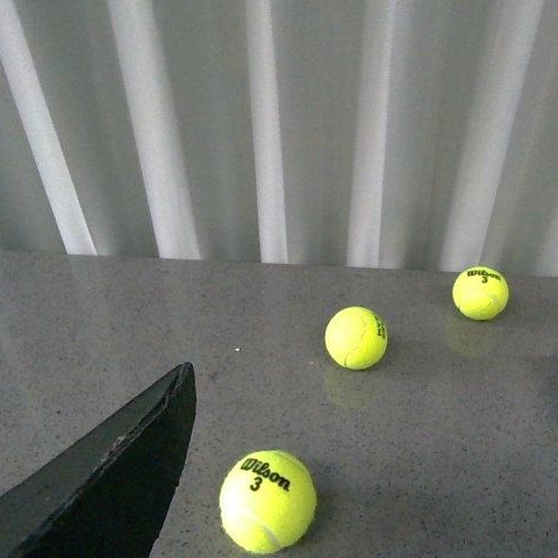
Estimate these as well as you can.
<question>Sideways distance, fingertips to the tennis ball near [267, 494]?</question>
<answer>0.056 m left</answer>
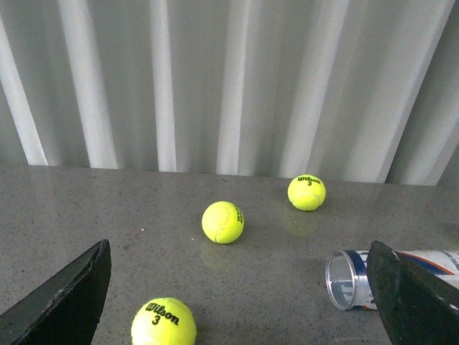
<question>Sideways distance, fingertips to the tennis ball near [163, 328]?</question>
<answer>0.052 m left</answer>
